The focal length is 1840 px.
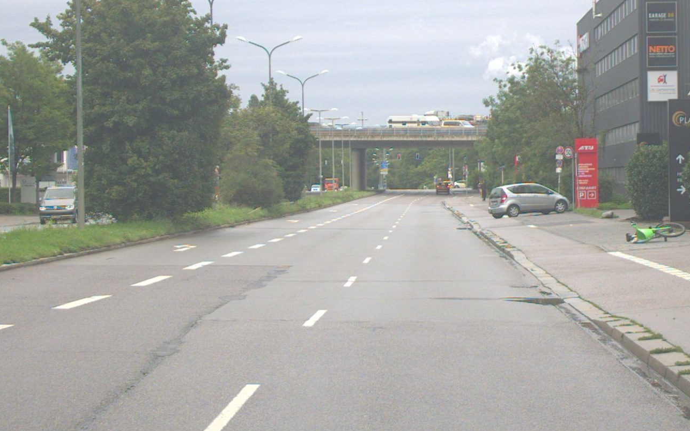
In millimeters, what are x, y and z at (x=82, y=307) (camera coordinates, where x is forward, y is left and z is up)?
(23322, 3309, -1150)

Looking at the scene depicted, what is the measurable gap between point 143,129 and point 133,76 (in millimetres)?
1642

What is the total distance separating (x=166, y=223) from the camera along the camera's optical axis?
5508 centimetres

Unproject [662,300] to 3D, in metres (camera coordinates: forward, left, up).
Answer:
(23.21, -4.04, -1.07)

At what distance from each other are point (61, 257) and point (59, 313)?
15.3 m

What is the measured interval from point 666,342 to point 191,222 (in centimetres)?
4026

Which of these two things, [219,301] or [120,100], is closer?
[219,301]

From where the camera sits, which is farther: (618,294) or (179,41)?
(179,41)

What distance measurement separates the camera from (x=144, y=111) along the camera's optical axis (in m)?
55.8

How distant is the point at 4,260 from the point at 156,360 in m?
17.2

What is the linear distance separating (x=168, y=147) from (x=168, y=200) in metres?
1.65

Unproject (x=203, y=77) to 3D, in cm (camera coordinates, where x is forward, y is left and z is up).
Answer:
(5725, 440, 425)

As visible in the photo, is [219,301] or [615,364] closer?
[615,364]

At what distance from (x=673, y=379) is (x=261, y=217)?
6398 centimetres

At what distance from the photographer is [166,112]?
5733 centimetres

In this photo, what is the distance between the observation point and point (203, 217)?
207ft

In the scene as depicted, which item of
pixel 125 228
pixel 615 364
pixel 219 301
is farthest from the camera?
pixel 125 228

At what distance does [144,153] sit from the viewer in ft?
185

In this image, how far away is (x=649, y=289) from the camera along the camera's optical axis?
2589 centimetres

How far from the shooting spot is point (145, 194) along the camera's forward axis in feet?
184

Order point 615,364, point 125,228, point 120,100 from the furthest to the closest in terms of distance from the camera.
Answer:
point 120,100, point 125,228, point 615,364

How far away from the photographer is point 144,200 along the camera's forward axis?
5657 centimetres

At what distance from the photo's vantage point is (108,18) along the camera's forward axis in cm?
5729
